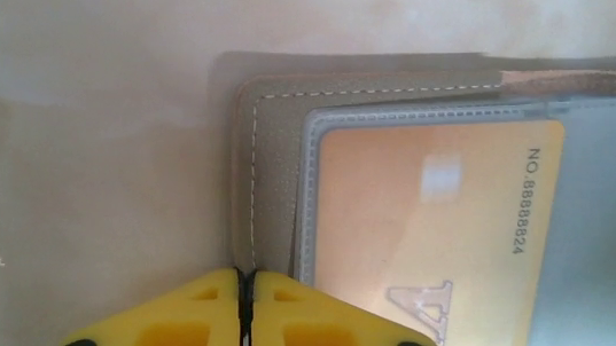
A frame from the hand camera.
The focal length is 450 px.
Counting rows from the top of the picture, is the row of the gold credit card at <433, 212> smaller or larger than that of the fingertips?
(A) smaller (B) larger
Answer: (A) smaller
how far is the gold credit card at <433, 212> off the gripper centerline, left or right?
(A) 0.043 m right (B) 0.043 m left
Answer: (A) 0.043 m right
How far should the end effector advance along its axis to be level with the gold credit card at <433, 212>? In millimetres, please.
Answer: 17 mm
